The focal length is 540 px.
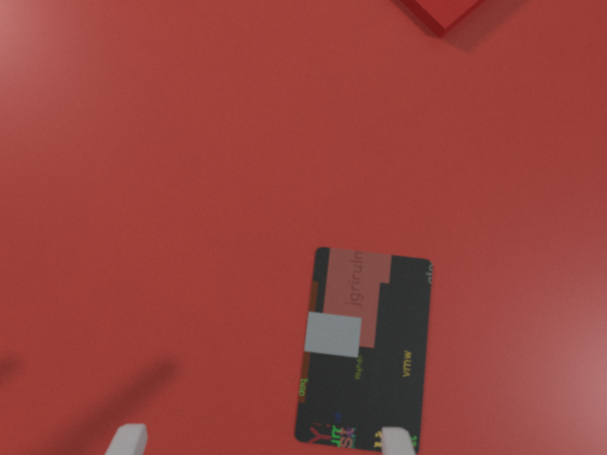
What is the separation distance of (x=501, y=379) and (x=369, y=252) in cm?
8.0

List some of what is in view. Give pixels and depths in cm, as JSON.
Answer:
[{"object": "card", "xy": [364, 349], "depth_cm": 24.1}]

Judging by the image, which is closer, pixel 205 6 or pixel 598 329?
pixel 598 329

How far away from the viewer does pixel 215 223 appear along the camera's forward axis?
253 mm

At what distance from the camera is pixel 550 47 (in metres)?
0.270

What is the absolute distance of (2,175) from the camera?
0.847 ft

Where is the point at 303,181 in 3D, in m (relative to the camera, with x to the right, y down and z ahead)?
(0.000, -0.022, 0.257)

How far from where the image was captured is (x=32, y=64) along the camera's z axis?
0.883 ft

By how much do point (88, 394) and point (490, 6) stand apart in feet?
0.879

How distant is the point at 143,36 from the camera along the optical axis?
27.2 centimetres

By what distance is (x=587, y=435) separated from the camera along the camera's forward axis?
0.770ft

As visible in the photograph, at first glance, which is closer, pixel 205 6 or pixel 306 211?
pixel 306 211

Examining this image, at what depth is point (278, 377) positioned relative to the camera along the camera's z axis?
9.44 inches

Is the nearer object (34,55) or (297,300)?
(297,300)

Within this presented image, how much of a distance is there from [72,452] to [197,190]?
0.416ft

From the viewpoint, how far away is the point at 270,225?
25.3 centimetres

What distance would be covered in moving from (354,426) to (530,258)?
0.111 m

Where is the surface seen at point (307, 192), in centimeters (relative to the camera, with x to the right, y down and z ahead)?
(0.2, -1.7, 25.6)
